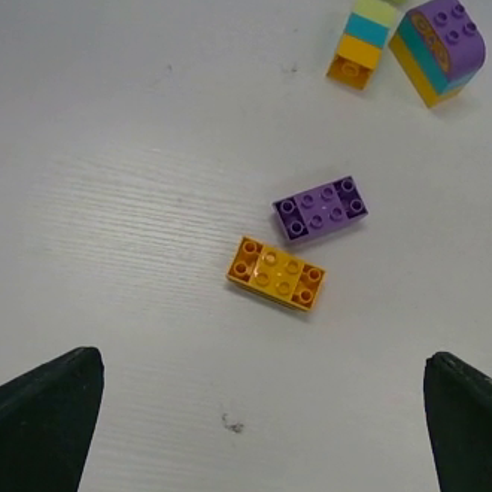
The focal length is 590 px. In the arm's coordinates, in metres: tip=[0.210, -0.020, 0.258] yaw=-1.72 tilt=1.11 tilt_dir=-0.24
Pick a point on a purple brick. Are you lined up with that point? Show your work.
Purple brick: pixel (327, 207)
Spot straight below the gripper: (208, 400)
Gap right in the picture ≈ 0.078 m
Gap up in the picture ≈ 0.133 m
Picture right, in the arm's axes = (cos(yaw), sin(yaw)) = (cos(-1.72), sin(-1.72)) = (-0.149, -0.989)
Picture up, in the arm's axes = (-sin(yaw), cos(yaw)) = (0.989, -0.149)
Move = gap right · picture right + gap up · picture up = 0.078 · (-0.149, -0.989) + 0.133 · (0.989, -0.149) = (0.120, -0.097) m
New position = tip + move = (0.210, -0.020) + (0.120, -0.097) = (0.330, -0.117) m
Length of the move = √(0.120² + (-0.097)²) = 0.154 m
Lined up (within 0.02 m)? 0.154 ≥ 0.02, so no
